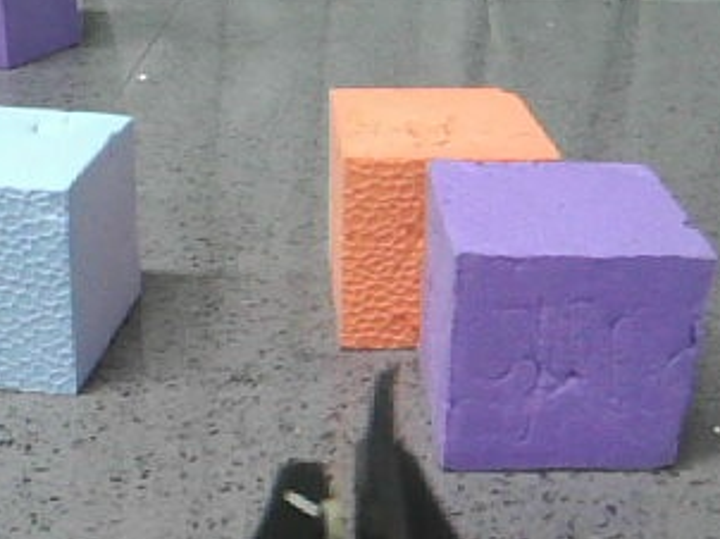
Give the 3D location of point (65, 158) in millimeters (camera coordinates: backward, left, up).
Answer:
(-308, 78, 29)

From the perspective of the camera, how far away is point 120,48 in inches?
24.70

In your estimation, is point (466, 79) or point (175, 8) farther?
point (175, 8)

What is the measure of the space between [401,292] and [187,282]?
80 millimetres

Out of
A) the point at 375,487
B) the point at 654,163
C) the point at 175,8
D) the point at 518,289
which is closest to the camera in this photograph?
the point at 375,487

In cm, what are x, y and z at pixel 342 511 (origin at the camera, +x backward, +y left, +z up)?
(-10.2, 0.2, -2.1)

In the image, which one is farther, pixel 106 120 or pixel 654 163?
pixel 654 163

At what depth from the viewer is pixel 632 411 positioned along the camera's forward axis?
11.07 inches

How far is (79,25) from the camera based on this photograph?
632mm

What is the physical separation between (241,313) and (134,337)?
0.112ft

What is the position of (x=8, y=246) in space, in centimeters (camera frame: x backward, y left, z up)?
(-29.6, 8.9, 0.6)

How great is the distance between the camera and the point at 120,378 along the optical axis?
1.056ft

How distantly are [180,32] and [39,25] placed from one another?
0.290ft

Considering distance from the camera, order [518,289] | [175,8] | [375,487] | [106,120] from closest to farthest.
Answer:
[375,487], [518,289], [106,120], [175,8]

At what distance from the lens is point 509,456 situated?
0.934ft

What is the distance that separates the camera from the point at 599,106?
555 millimetres

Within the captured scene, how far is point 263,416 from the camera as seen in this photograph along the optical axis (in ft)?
1.005

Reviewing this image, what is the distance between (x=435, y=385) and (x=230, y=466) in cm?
5.4

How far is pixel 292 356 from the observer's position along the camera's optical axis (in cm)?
33.5

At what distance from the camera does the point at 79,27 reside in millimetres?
632

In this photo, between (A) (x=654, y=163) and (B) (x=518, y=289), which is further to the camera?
(A) (x=654, y=163)

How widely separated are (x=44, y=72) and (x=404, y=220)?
1.056ft

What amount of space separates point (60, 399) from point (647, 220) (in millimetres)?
158
